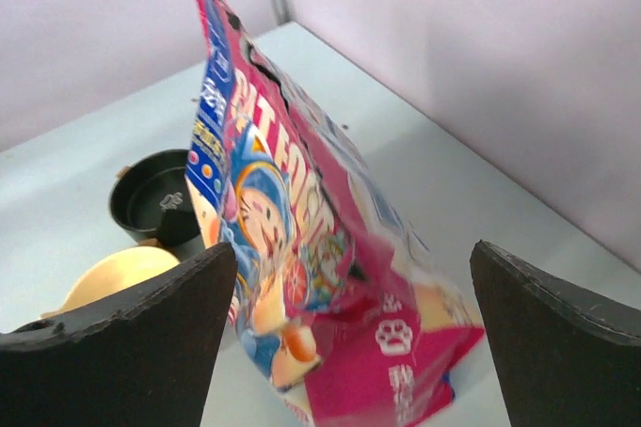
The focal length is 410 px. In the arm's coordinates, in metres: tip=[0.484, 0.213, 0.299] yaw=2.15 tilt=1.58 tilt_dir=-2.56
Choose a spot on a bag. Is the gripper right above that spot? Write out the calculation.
Bag: pixel (341, 297)
Going straight down, the gripper lands at: (355, 273)
Offset right in the image ≈ -0.007 m
Offset up in the image ≈ -0.005 m
Image right, in the arm's axes = (cos(yaw), sin(yaw)) = (cos(2.15), sin(2.15)) = (-0.547, 0.837)
Image up, in the arm's axes = (-sin(yaw), cos(yaw)) = (-0.837, -0.547)
Move = offset right × image right + offset up × image up = -0.007 × (-0.547, 0.837) + (-0.005) × (-0.837, -0.547) = (0.008, -0.003) m
Goal = tip + move = (0.484, 0.213) + (0.008, -0.003) = (0.492, 0.210) m
Length of the move = √(0.008² + (-0.003)²) = 0.009 m
Lined up (within 0.02 m)? 0.009 < 0.02, so yes
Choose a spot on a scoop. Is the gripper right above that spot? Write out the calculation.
Scoop: pixel (136, 264)
Going straight down, the gripper lands at: (355, 273)
Offset right in the image ≈ -0.255 m
Offset up in the image ≈ 0.149 m
Image right, in the arm's axes = (cos(yaw), sin(yaw)) = (cos(2.15), sin(2.15)) = (-0.547, 0.837)
Image up, in the arm's axes = (-sin(yaw), cos(yaw)) = (-0.837, -0.547)
Move = offset right × image right + offset up × image up = -0.255 × (-0.547, 0.837) + 0.149 × (-0.837, -0.547) = (0.015, -0.295) m
Goal = tip + move = (0.484, 0.213) + (0.015, -0.295) = (0.499, -0.082) m
Length of the move = √(0.015² + (-0.295)²) = 0.295 m
Lined up (within 0.02 m)? 0.295 ≥ 0.02, so no
